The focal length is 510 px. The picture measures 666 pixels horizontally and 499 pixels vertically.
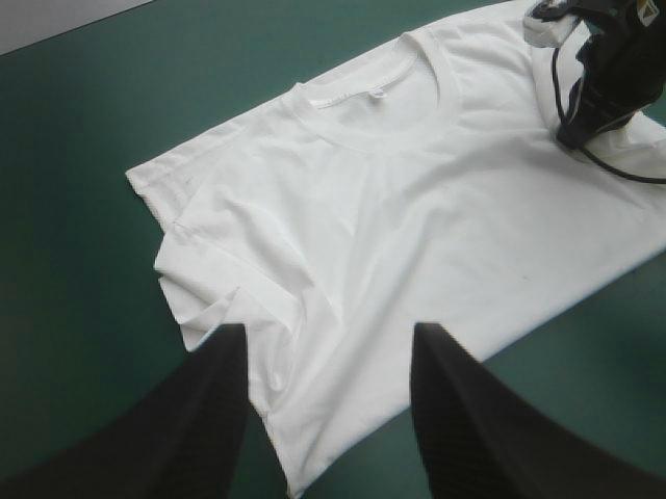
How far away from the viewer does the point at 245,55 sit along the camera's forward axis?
1.853ft

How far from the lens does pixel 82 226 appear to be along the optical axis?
1.547 feet

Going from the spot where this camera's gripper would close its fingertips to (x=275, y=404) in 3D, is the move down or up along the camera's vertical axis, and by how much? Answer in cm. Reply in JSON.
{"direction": "down", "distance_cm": 10.1}

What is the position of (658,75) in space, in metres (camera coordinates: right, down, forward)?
(0.254, -0.115, 0.401)

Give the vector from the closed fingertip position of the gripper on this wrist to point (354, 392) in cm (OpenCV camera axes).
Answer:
(1.8, 10.0, 28.1)

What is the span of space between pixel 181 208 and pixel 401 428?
0.270 meters

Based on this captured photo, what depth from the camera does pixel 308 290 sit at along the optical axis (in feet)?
1.422

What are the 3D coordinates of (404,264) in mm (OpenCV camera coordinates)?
(66, 36, 452)

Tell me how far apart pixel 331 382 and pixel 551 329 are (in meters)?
0.192

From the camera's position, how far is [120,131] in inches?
20.41

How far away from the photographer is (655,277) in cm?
45.6

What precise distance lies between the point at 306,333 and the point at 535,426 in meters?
0.342

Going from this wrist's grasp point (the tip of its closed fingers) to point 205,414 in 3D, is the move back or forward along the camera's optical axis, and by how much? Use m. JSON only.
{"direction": "back", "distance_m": 0.035}

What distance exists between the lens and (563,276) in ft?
1.492

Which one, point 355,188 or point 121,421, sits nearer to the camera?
point 121,421

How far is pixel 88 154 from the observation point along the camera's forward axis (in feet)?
1.661

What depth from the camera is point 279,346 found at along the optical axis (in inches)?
15.76

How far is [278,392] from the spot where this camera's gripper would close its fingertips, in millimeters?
279

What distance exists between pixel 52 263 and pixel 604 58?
49.5 cm

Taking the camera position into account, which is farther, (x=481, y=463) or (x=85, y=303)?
(x=85, y=303)

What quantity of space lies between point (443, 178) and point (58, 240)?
0.359 m

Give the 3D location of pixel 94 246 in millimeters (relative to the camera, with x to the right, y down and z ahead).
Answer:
(-209, 21, 462)

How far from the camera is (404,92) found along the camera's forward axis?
54.3 centimetres

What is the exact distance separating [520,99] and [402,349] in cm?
29.5

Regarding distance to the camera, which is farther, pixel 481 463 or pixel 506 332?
pixel 506 332
